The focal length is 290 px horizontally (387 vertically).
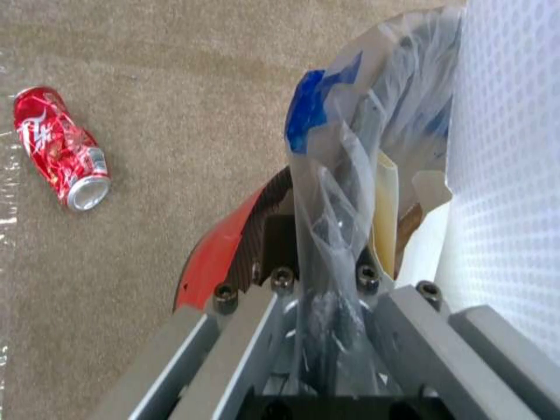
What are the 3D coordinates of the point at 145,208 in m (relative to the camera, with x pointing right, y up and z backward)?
(-0.201, 0.001, -0.423)

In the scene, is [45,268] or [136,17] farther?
[136,17]

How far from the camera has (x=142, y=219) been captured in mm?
417

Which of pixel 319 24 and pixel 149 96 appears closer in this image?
pixel 149 96

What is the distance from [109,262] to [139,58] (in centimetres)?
26.7

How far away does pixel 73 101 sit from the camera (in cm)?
42.7

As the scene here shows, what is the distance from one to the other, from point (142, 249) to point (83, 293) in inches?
3.17

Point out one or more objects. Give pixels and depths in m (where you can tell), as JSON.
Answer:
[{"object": "clear plastic bag", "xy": [345, 168]}, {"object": "red can", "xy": [61, 146], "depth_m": 0.370}, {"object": "trash bin", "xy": [219, 251]}]

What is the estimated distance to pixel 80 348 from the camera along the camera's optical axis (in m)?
0.351

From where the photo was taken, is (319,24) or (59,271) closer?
(59,271)

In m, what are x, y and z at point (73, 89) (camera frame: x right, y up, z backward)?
(-0.317, 0.138, -0.432)

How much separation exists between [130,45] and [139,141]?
141 millimetres

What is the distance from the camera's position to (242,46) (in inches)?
22.53

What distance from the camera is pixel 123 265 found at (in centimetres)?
39.3

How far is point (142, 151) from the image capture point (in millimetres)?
444

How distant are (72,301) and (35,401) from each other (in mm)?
86

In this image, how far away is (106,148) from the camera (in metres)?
0.426

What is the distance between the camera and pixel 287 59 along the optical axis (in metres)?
0.606
